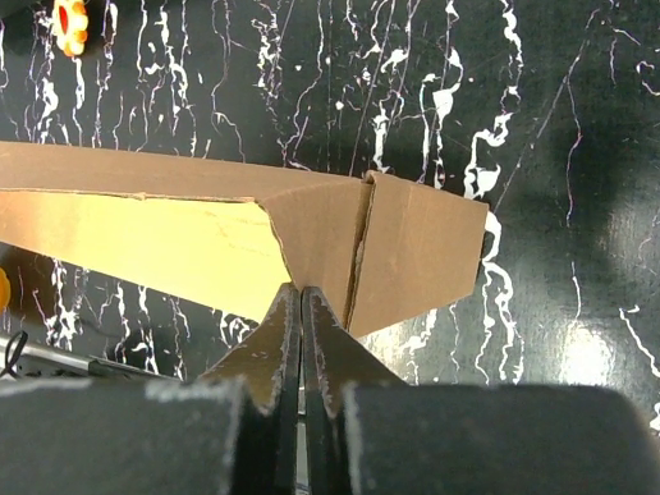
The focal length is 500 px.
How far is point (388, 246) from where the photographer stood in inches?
7.73

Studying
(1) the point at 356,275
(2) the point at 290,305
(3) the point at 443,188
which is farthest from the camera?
(3) the point at 443,188

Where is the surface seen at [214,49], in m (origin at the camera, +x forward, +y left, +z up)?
(0.429, 0.102, 0.174)

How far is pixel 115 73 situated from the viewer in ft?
1.595

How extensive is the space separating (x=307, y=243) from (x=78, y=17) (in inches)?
18.35

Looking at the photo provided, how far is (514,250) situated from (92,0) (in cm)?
47.0

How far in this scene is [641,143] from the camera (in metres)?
0.299

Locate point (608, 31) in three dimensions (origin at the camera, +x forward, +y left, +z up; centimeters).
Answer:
(29.9, -16.6, 12.9)

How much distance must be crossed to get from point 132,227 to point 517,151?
0.243m

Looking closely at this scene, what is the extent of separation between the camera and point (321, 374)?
0.083 meters

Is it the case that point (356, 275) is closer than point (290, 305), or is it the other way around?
point (290, 305)

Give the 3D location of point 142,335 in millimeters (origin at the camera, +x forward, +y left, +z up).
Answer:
(511, 193, -91)

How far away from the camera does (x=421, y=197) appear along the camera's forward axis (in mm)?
216

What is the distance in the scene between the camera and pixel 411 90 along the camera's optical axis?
1.169 feet

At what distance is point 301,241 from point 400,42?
26.4 cm

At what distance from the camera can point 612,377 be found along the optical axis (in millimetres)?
322

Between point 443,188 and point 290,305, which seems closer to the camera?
point 290,305

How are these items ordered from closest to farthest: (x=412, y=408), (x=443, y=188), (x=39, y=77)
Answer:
(x=412, y=408) < (x=443, y=188) < (x=39, y=77)

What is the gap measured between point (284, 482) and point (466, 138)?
31.7 cm

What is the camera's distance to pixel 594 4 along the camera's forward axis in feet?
0.986

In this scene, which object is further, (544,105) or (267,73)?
(267,73)

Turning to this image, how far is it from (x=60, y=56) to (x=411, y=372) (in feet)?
1.591

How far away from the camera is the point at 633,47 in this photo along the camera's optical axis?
0.295 m
